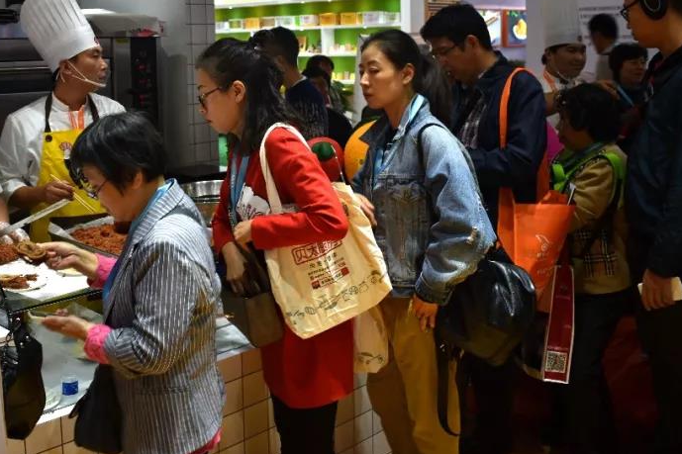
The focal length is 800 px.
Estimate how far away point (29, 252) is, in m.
2.71
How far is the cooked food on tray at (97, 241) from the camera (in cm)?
294.1
